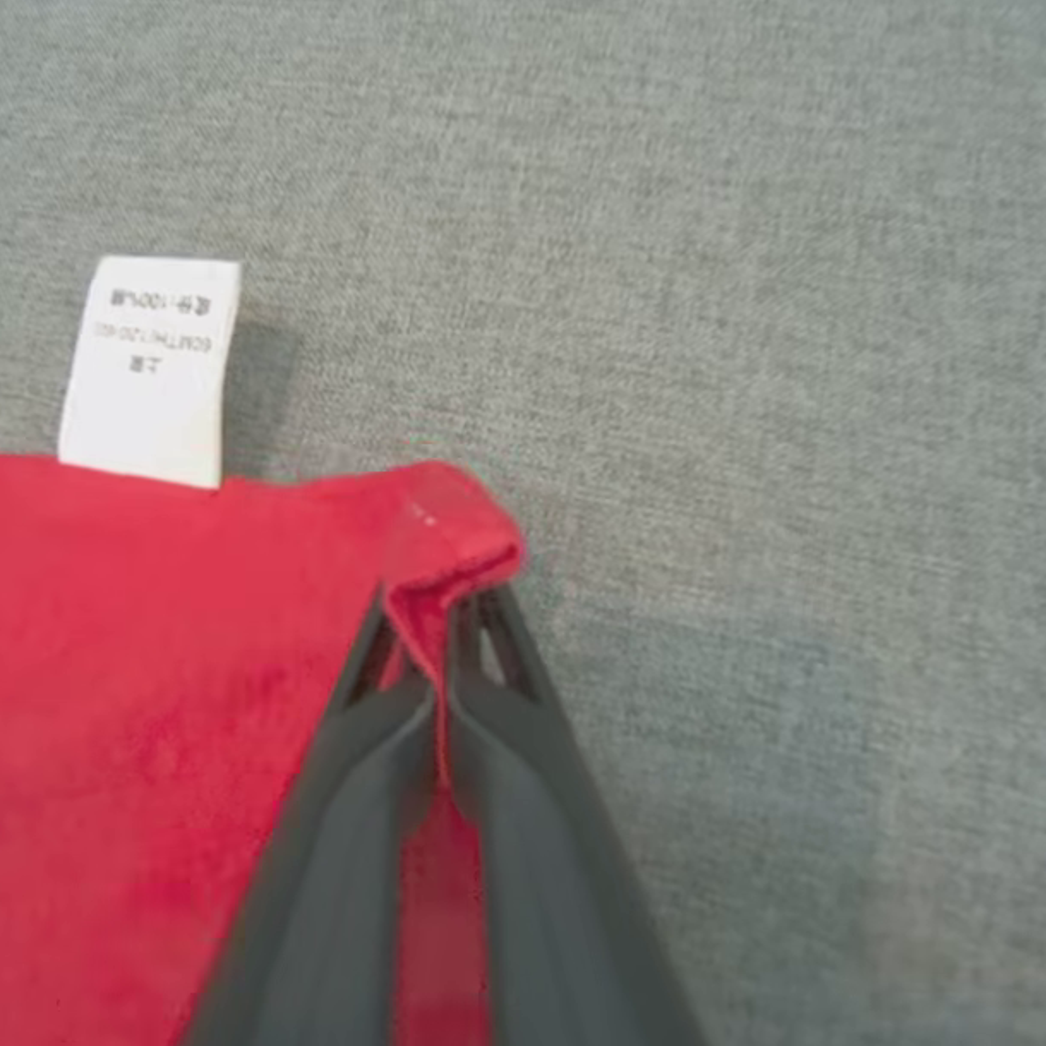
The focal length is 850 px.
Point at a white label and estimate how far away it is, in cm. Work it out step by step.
Position in the image: (146, 386)
Edges: (138, 473), (159, 258)
Span in pixels = √((159 − 138)² + (473 − 258)²) = 216 px
Actual span ≈ 3.3 cm
Depth = focal length × actual span / span in pixels = 850 × 3.3 / 216 = 13.0 cm
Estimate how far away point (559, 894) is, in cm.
6.2
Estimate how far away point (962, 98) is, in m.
0.133
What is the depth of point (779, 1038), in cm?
10.4
